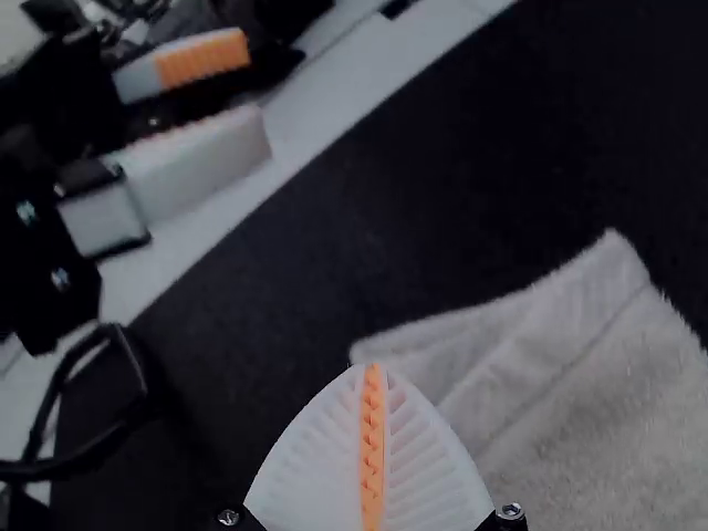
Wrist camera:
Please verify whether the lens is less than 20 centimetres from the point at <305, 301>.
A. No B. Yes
A. No

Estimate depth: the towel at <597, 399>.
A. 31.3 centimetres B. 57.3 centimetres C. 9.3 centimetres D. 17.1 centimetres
D. 17.1 centimetres

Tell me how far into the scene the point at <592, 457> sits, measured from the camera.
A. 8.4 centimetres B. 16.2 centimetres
B. 16.2 centimetres

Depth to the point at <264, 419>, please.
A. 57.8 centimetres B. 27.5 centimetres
B. 27.5 centimetres

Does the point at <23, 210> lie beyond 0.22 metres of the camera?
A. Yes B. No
B. No

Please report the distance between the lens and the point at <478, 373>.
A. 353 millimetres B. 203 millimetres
B. 203 millimetres

